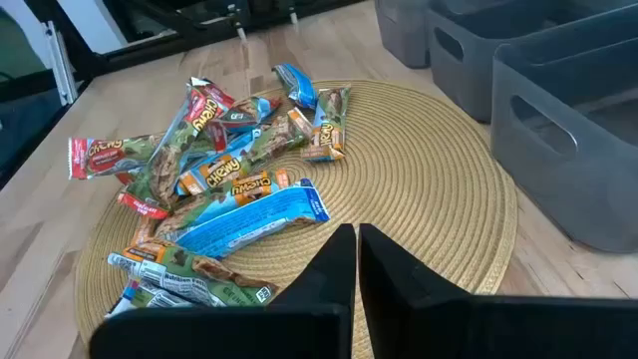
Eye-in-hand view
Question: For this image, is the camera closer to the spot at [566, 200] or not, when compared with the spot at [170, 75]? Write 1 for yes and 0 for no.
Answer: 1

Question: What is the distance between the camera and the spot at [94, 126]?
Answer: roughly 0.475 meters

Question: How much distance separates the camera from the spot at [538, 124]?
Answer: roughly 0.209 meters

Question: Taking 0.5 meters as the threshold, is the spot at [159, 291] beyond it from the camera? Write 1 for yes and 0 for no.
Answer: 0

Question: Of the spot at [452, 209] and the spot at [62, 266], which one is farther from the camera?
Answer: the spot at [62, 266]

